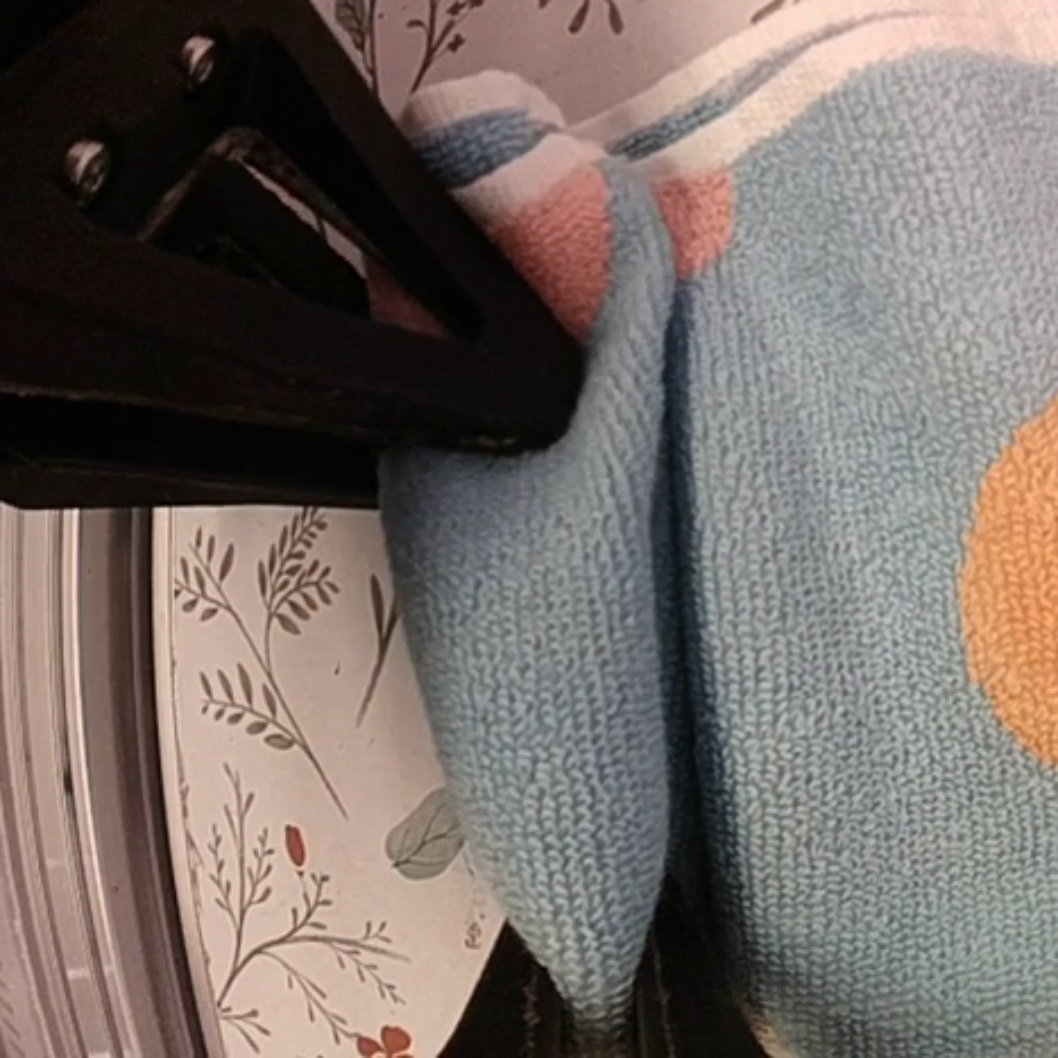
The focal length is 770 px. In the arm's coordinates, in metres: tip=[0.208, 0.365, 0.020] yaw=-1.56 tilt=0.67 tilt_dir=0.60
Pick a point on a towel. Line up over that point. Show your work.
Towel: at (886, 617)
Where the gripper would land: (613, 891)
Error right in the image ≈ 0.036 m
Error up in the image ≈ 0.038 m
Image right, in the arm's axes = (cos(yaw), sin(yaw)) = (cos(-1.56), sin(-1.56)) = (0.011, -1.000)
Image up, in the arm's axes = (-sin(yaw), cos(yaw)) = (1.000, 0.011)
Move = error right × image right + error up × image up = 0.036 × (0.011, -1.000) + 0.038 × (1.000, 0.011) = (0.038, -0.036) m
New position = tip + move = (0.208, 0.365) + (0.038, -0.036) = (0.246, 0.329) m
Distance to move = √(0.038² + (-0.036)²) = 0.052 m
Lined up before the move (within 0.02 m)? 0.052 ≥ 0.02, so no
